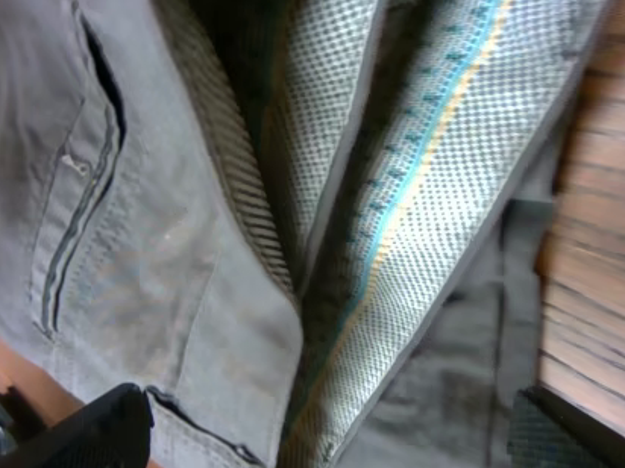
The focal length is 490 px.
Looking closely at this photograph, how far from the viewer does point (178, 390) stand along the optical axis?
5.98 inches

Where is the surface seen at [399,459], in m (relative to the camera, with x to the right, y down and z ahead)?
(0.030, 0.077, 0.167)

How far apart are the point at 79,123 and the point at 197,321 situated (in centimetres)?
8.5

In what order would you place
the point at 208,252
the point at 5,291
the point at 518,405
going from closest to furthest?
the point at 518,405, the point at 208,252, the point at 5,291

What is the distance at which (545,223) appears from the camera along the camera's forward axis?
0.432 feet

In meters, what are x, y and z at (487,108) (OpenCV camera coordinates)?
(0.038, -0.027, 0.106)

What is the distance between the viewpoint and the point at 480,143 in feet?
0.357

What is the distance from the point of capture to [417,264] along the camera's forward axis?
12.4 centimetres

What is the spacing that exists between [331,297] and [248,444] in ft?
0.160

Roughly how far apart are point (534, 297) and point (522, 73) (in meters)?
0.068

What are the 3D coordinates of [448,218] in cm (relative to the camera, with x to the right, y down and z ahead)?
(3.3, -0.4, 11.7)

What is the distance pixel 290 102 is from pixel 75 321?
0.118 m

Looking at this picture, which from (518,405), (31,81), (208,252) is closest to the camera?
(518,405)

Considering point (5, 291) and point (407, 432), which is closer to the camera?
point (407, 432)

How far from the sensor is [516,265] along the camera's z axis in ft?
0.448

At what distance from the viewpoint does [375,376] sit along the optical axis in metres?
0.138

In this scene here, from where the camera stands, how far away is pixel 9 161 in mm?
201

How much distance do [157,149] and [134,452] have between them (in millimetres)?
87

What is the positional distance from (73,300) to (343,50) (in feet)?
0.436

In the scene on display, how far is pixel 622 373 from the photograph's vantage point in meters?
0.132

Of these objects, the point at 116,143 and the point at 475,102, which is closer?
the point at 475,102

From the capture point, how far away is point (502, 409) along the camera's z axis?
149 mm

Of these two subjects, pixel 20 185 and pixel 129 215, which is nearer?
pixel 129 215
